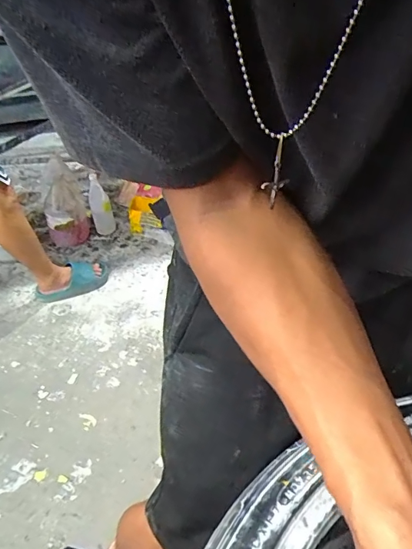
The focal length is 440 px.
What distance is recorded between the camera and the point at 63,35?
206 millimetres

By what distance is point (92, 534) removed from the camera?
101.5 centimetres

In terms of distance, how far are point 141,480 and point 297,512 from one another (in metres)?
0.86

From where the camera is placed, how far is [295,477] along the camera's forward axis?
37.6 cm

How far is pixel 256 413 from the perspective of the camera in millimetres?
476

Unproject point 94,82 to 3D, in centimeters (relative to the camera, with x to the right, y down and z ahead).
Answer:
(-5.6, -9.6, 21.8)

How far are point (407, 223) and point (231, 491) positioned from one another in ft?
1.11

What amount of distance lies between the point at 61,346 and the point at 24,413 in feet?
0.81

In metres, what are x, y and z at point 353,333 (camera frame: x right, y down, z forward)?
(0.089, 0.036, 0.264)

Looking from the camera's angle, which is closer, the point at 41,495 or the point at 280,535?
the point at 280,535

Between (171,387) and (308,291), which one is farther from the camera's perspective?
(171,387)

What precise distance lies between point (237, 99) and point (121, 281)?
1477 millimetres

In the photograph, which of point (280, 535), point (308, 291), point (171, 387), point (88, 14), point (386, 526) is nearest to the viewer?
point (88, 14)

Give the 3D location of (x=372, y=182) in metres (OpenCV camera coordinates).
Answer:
(0.108, -0.060, 0.284)

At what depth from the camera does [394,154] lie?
265mm

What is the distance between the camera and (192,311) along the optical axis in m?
0.45

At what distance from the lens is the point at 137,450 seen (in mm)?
1152

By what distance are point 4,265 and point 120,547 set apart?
132.9 centimetres

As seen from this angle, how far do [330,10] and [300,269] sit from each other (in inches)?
5.51

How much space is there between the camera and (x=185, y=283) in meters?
0.48

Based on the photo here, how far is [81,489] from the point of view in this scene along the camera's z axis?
3.561ft

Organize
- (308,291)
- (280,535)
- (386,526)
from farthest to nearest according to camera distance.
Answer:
(280,535) > (308,291) > (386,526)

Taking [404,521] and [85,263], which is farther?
[85,263]
